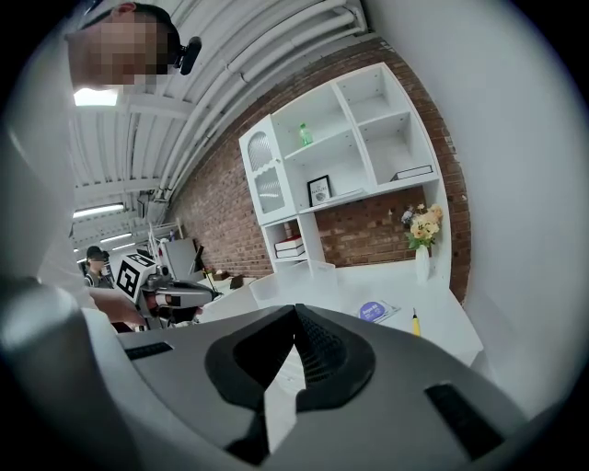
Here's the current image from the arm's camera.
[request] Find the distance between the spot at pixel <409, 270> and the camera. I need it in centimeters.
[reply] About 69.5 cm.
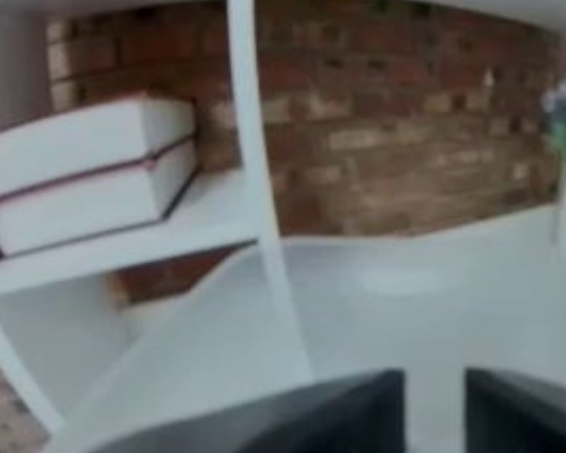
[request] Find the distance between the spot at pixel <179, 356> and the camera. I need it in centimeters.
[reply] About 20.1 cm.
